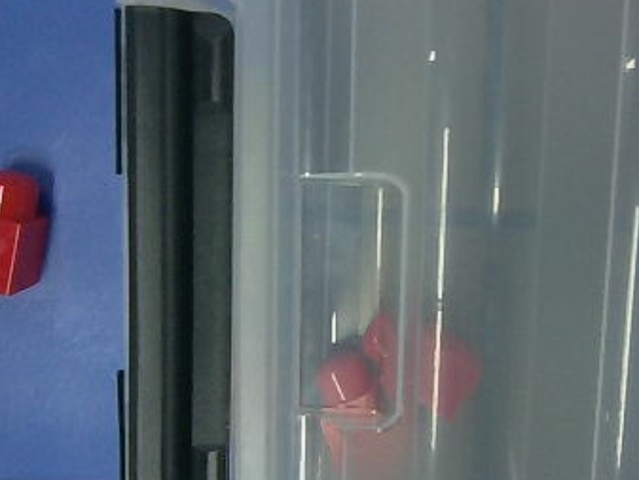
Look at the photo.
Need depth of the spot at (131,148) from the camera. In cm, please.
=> 28.4 centimetres
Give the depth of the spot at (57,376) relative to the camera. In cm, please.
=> 48.6 centimetres
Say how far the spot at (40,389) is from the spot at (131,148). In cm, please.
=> 24.8 centimetres
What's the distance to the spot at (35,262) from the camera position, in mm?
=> 468 millimetres
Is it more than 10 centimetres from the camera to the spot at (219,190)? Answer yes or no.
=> yes
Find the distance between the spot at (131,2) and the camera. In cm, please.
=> 27.8 centimetres
